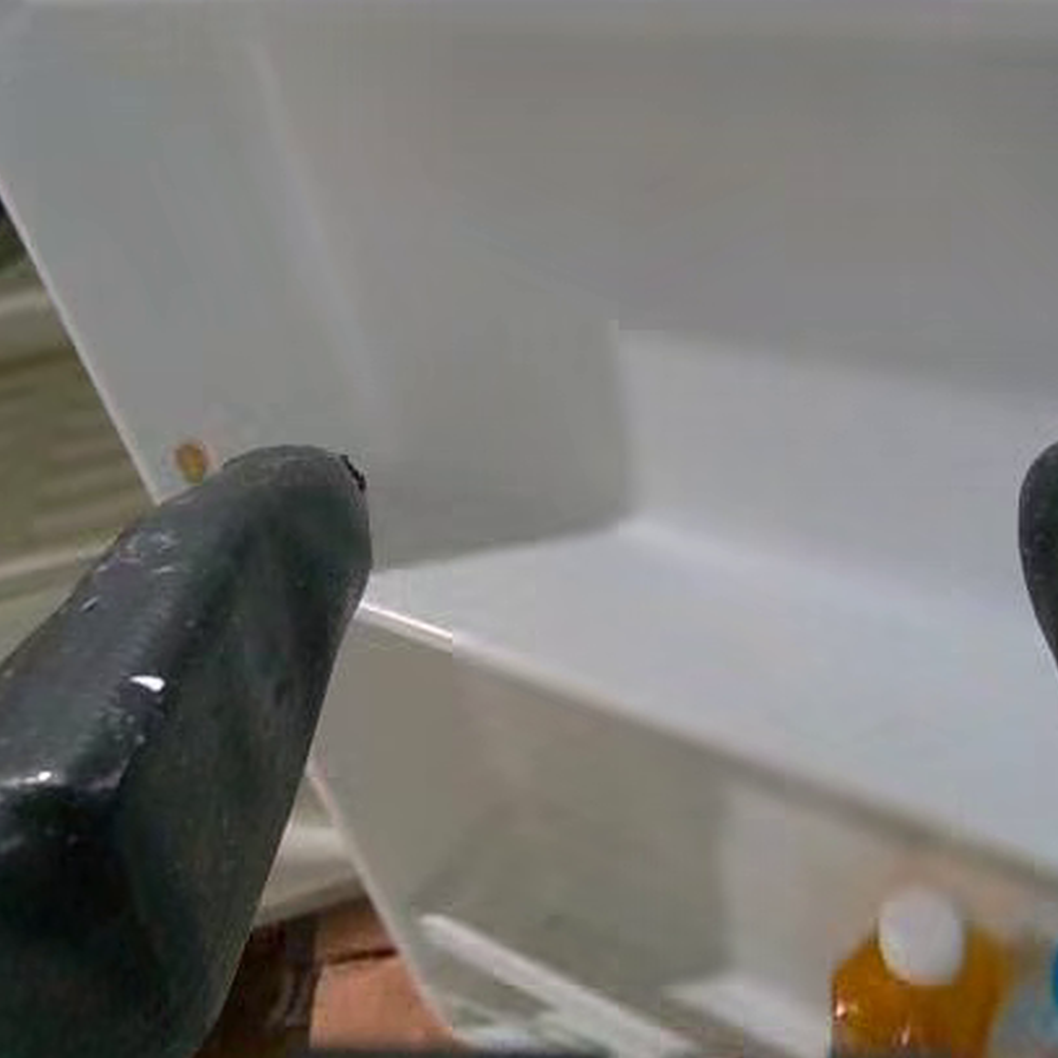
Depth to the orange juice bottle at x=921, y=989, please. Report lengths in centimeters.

39.3 centimeters.

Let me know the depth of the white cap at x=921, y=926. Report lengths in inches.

Maybe 15.1 inches.

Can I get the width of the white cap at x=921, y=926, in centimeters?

3.3 centimeters wide.

